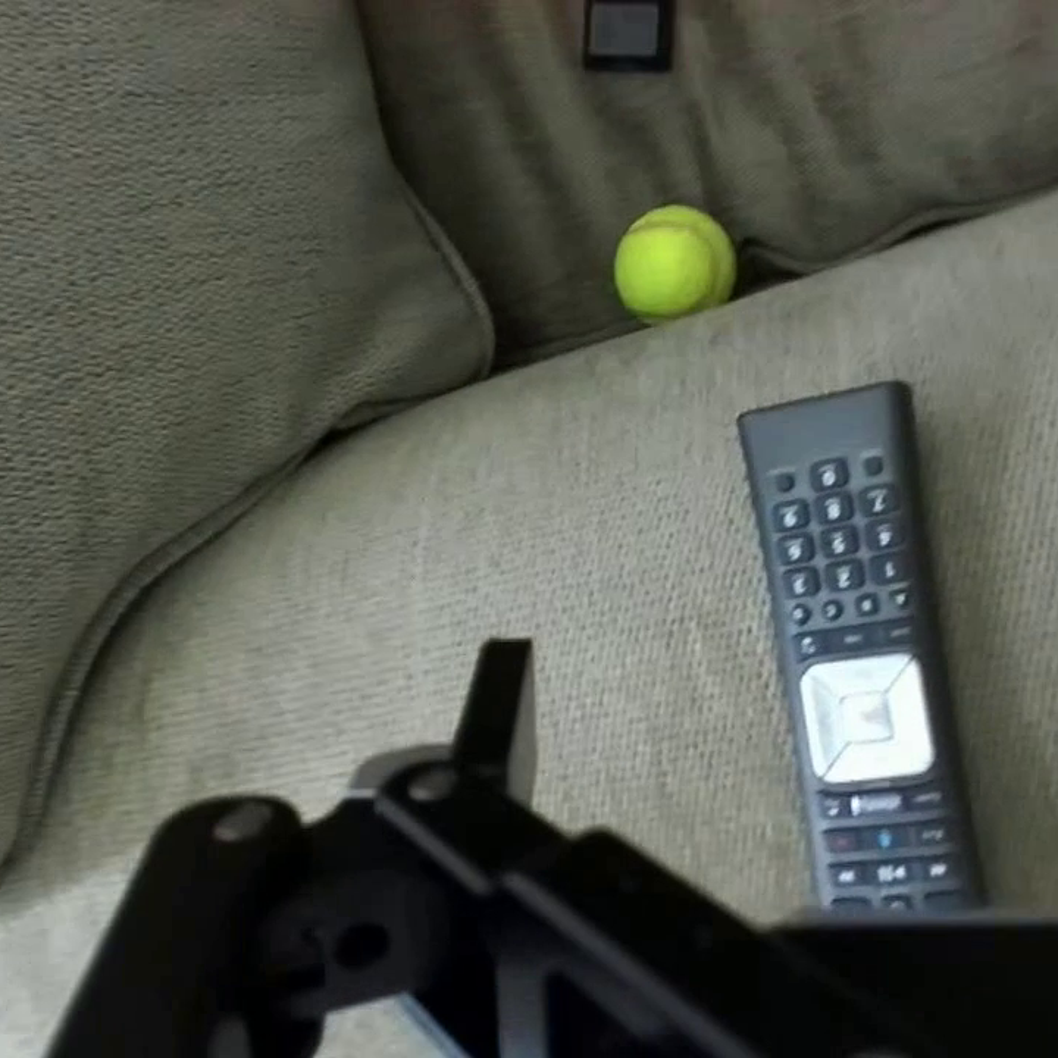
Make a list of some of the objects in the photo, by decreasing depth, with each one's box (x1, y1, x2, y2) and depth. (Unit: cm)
1. yellow tennis ball: [614, 204, 736, 323], 54.4 cm
2. black remote control: [738, 382, 985, 913], 30.9 cm

